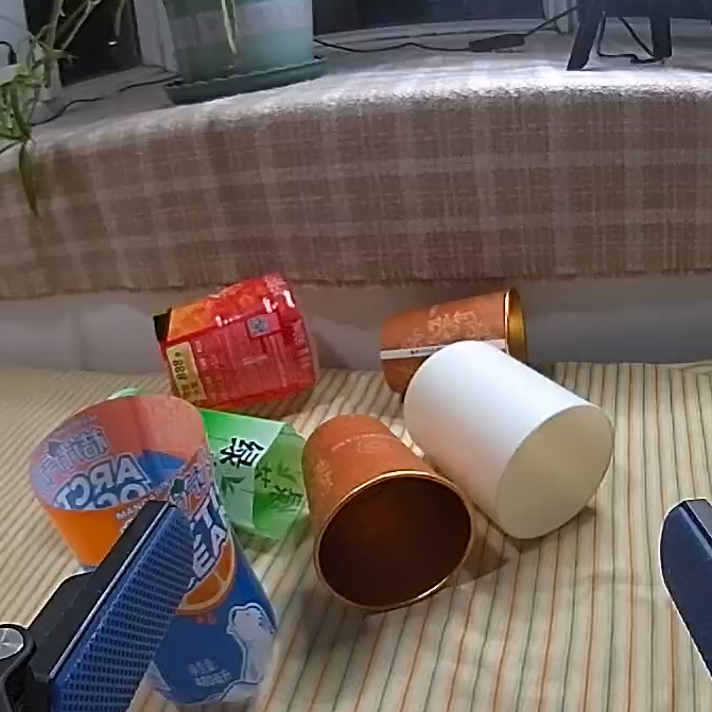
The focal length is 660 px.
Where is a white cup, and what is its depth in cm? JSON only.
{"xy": [524, 448], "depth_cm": 27.7}
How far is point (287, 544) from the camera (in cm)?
31.7
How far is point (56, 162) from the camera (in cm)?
43.6
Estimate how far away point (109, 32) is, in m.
0.981
